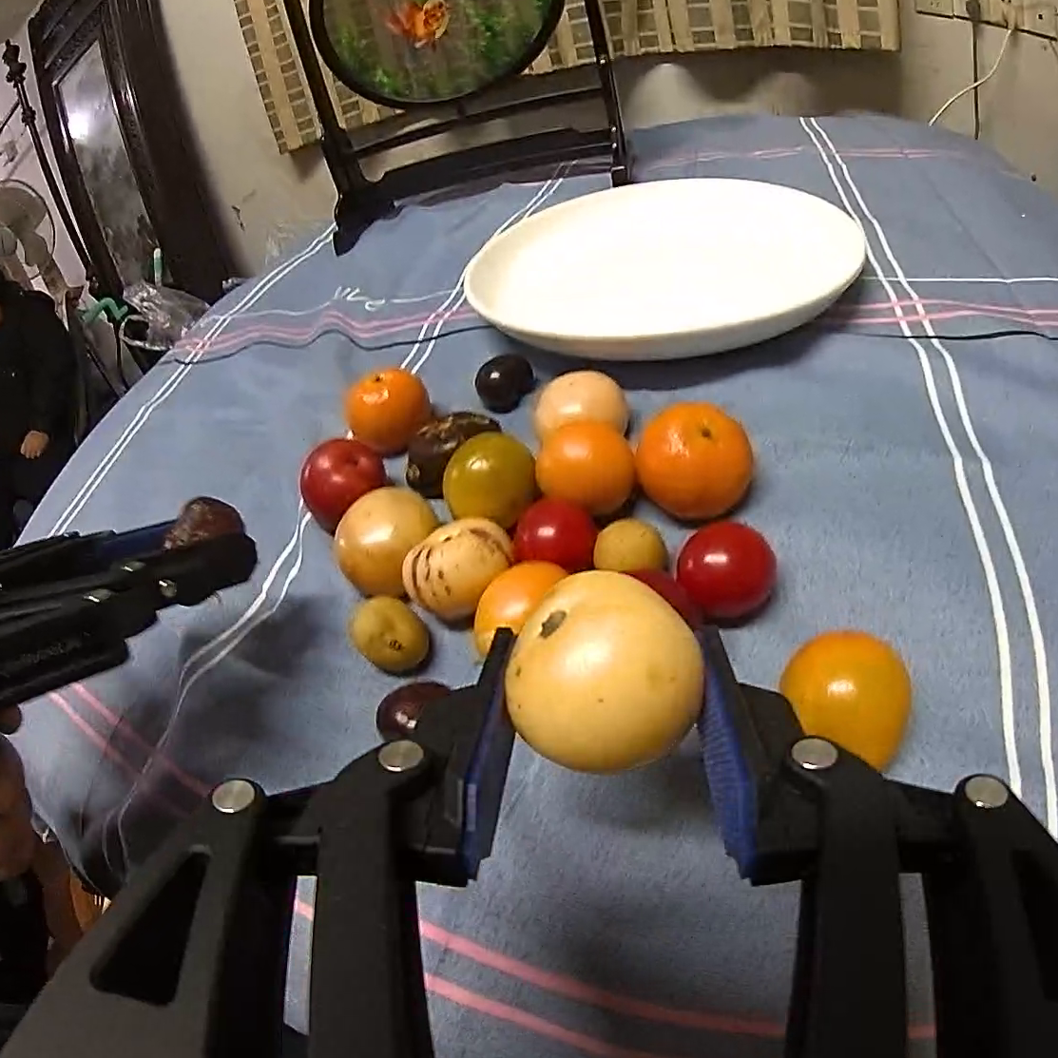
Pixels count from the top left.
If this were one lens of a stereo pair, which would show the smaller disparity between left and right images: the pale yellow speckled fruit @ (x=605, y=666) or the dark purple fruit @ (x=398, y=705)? the dark purple fruit
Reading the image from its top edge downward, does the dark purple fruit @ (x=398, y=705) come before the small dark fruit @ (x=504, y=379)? no
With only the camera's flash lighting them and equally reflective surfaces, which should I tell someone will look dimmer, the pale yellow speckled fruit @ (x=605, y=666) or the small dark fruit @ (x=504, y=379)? the small dark fruit
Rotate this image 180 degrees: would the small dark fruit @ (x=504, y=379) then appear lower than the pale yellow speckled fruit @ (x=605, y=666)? yes
